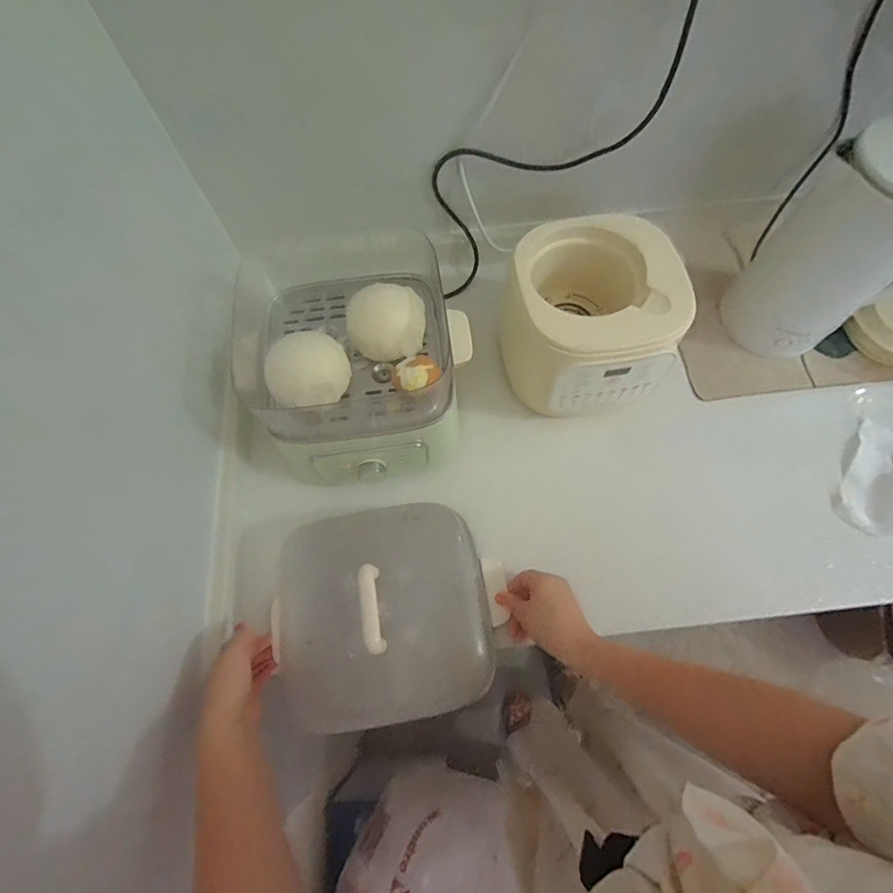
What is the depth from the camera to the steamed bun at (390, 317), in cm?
51.5
